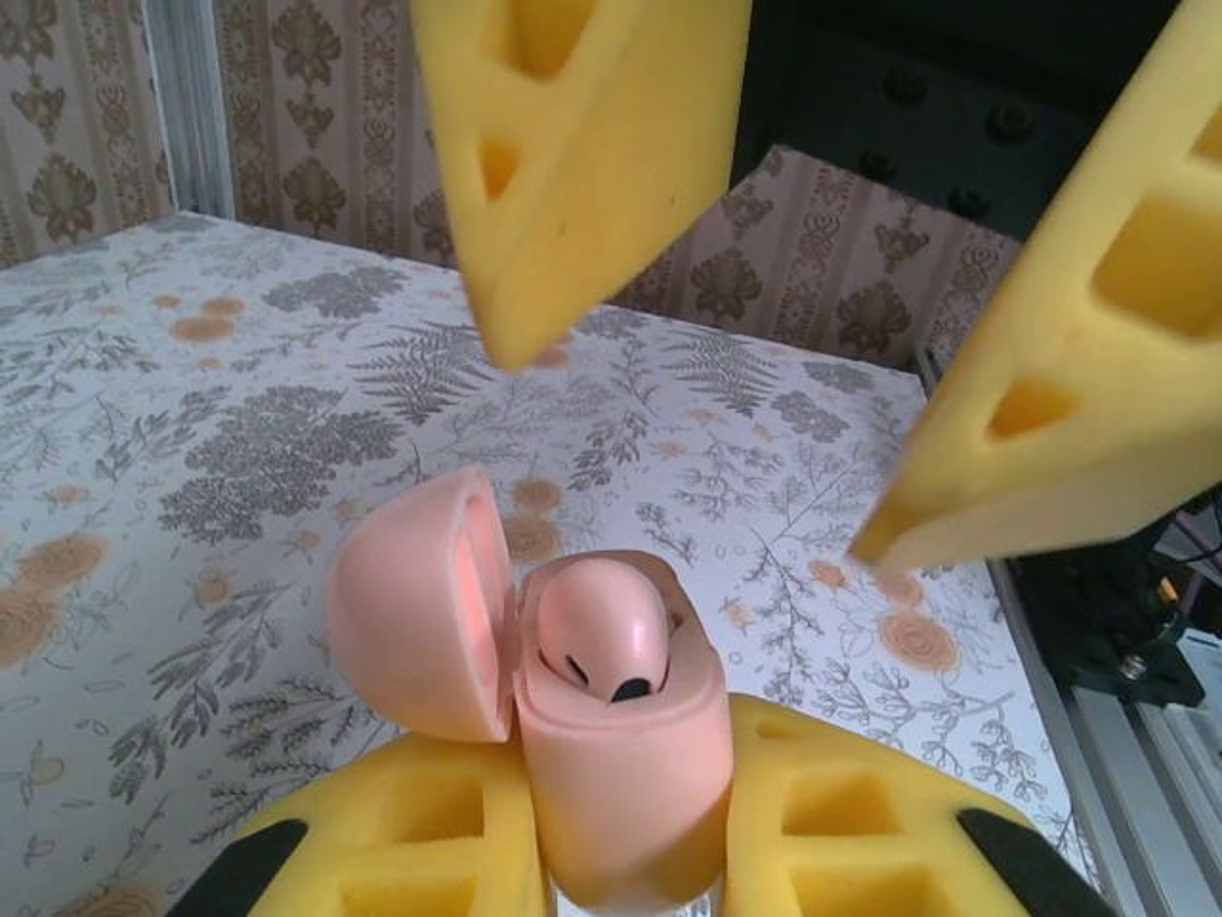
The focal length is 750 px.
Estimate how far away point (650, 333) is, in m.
0.635
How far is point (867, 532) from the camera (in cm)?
6.1
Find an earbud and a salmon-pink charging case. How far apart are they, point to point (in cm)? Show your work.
Earbud: at (604, 625), depth ≈ 6.9 cm
Salmon-pink charging case: at (447, 648), depth ≈ 6.6 cm
Offset in the image plane ≈ 1.4 cm
Depth offset = 6.9 − 6.6 = 0.3 cm
Total distance = √(offset in the image plane² + depth offset²) = √(1.4² + 0.3²) = 1.4 cm
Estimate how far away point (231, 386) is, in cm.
45.9
